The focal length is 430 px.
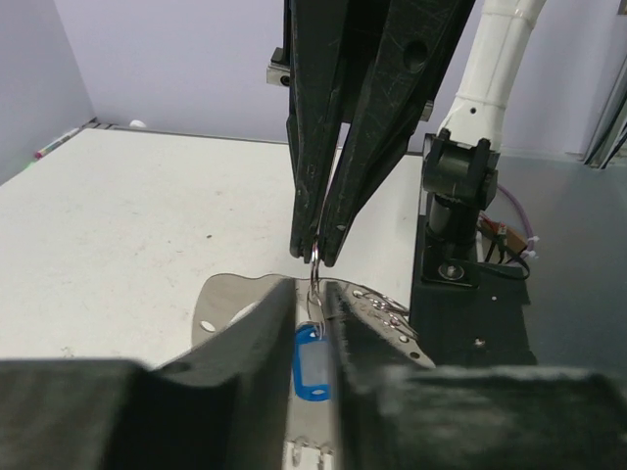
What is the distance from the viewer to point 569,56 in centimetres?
67.2

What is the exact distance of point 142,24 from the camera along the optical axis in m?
0.824

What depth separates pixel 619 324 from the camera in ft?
1.511

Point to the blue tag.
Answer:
(311, 363)

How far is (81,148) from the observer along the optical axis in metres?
0.843

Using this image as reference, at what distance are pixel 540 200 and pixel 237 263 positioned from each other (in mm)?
473

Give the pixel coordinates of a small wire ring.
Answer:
(313, 262)

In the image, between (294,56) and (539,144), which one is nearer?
(294,56)

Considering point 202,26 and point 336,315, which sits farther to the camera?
point 202,26

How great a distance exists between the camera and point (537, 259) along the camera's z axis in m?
0.546

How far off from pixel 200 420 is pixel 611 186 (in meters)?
0.810

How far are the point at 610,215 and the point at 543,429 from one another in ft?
2.390

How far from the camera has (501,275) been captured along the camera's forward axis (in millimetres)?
521

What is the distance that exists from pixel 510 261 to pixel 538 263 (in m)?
0.036

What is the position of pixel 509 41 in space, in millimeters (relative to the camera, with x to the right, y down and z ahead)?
(205, -202, 436)

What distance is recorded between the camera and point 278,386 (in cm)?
10.1

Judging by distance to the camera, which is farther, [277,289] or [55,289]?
[55,289]

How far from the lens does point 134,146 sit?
84.1 cm

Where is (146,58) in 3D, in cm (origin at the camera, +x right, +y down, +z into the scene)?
(-33.7, -35.7, 86.5)
